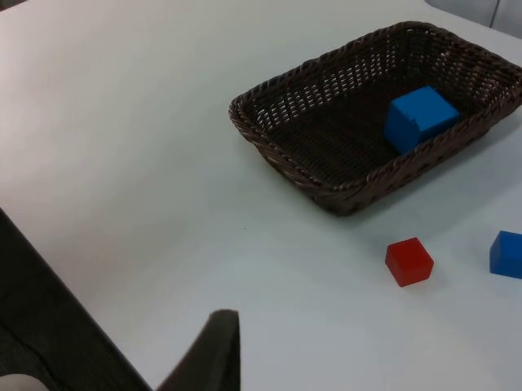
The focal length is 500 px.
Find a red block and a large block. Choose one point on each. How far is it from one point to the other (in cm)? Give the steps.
Red block: at (408, 261), depth: about 43.8 cm
Large block: at (418, 118), depth: about 50.2 cm
Gap in the image plane: about 14.0 cm
Depth gap = 50.2 - 43.8 = 6.4 cm
Distance = sqrt(gap in the image plane^2 + depth gap^2) = sqrt(14.0^2 + 6.4^2) = 15.4 cm
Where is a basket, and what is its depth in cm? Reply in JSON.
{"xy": [277, 150], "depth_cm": 48.3}
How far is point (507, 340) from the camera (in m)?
0.413
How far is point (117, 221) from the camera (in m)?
0.519
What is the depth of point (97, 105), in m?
0.652
